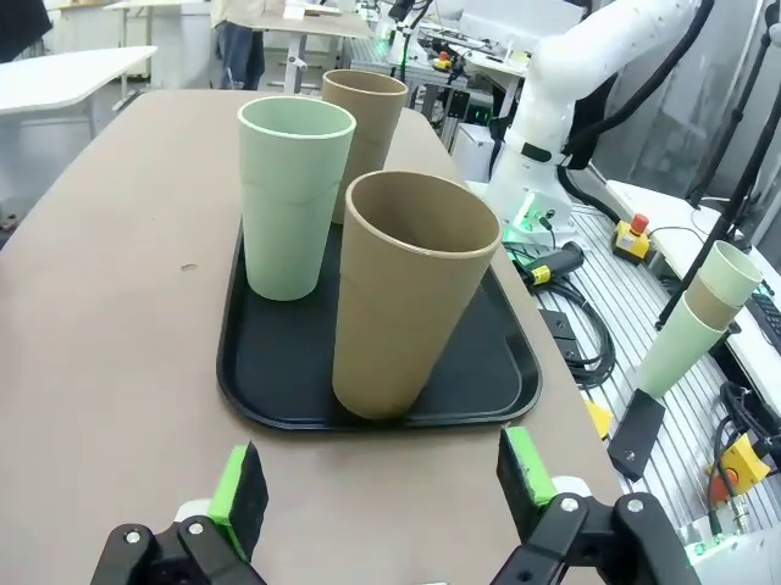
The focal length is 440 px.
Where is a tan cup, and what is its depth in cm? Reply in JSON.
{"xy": [392, 293], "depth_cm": 21.6}
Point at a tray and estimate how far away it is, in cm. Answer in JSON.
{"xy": [275, 356], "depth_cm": 33.4}
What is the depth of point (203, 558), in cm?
7.8
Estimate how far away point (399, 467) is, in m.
0.29
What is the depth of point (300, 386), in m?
0.32
